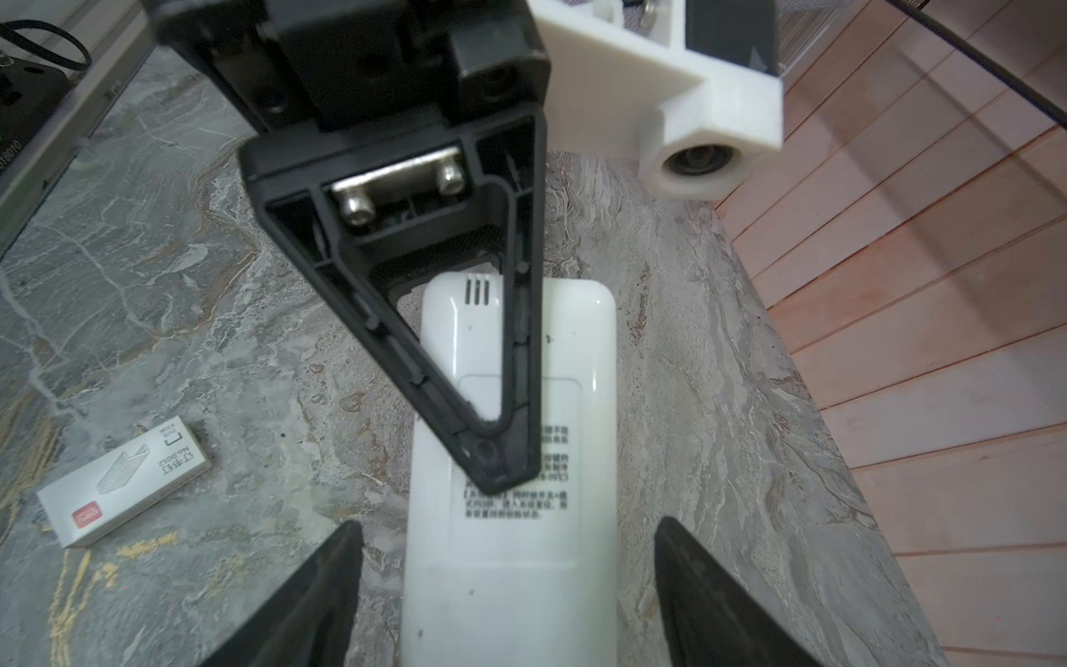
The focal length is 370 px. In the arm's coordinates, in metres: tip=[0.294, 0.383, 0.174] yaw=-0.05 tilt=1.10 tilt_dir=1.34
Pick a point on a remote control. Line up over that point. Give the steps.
Remote control: pixel (508, 578)
Where the gripper would land: (503, 539)
Error right in the image ≈ -0.001 m
Error up in the image ≈ -0.008 m
Image right, in the arm's axes = (cos(yaw), sin(yaw)) = (cos(-0.05), sin(-0.05)) = (0.999, -0.050)
Image up, in the arm's axes = (-sin(yaw), cos(yaw)) = (0.050, 0.999)
Move = error right × image right + error up × image up = -0.001 × (0.999, -0.050) + (-0.008) × (0.050, 0.999) = (-0.001, -0.008) m
Goal = tip + move = (0.294, 0.383) + (-0.001, -0.008) = (0.293, 0.375) m
Length of the move = √((-0.001)² + (-0.008)²) = 0.008 m
Lined up to begin with (within 0.02 m)? 0.008 < 0.02, so yes
